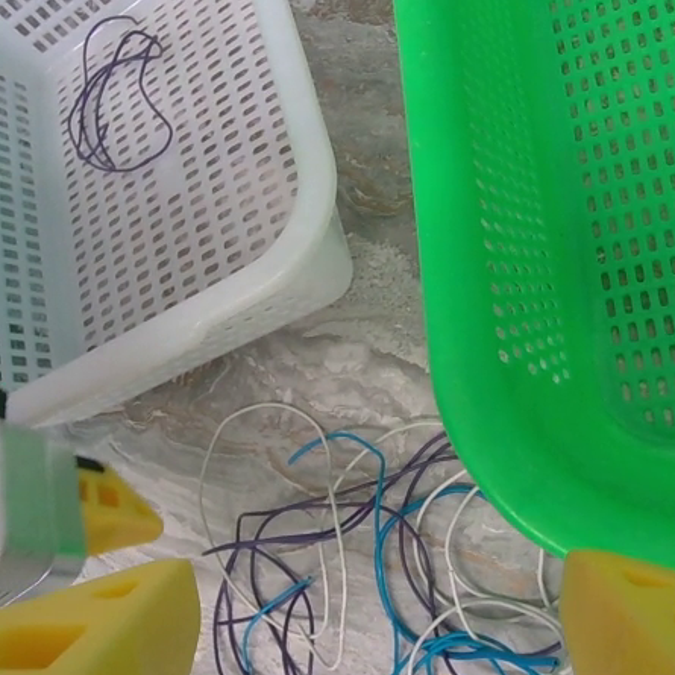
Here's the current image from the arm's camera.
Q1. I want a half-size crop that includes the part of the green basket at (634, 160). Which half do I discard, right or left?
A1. left

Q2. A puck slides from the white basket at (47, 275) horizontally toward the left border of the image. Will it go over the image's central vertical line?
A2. no

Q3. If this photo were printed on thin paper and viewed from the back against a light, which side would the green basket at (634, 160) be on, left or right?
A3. left

